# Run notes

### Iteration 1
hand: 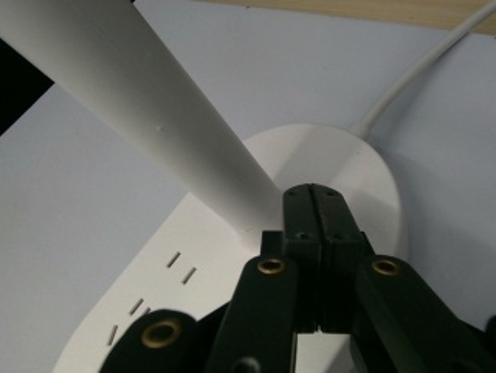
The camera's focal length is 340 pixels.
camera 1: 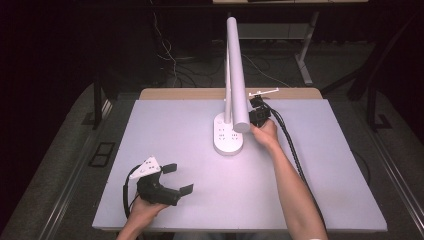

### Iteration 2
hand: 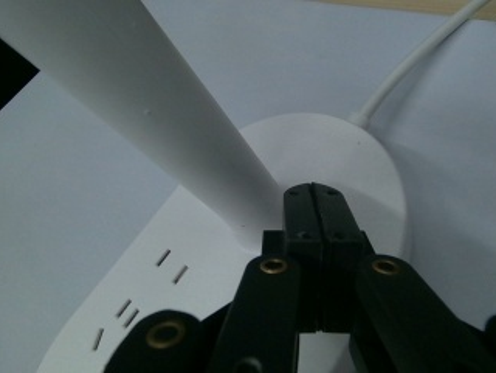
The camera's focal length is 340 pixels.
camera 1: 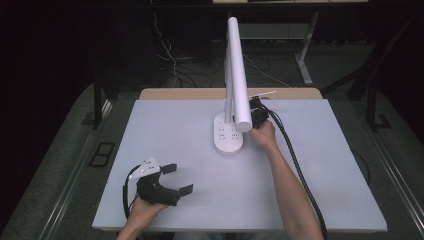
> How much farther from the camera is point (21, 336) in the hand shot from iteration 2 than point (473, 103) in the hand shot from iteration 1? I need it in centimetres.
5 cm
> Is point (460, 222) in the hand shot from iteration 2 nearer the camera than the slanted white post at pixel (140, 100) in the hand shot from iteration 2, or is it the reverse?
the slanted white post at pixel (140, 100) in the hand shot from iteration 2
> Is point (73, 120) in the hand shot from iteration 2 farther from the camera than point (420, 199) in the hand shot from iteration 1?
yes
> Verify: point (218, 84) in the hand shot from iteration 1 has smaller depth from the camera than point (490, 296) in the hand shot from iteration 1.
no
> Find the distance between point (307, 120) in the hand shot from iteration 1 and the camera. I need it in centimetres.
20 cm
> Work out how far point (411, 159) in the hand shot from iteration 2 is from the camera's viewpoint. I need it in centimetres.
14 cm
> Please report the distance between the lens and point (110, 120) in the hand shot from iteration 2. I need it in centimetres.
7 cm
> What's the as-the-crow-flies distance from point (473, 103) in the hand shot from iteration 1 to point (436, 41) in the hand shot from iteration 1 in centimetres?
5 cm
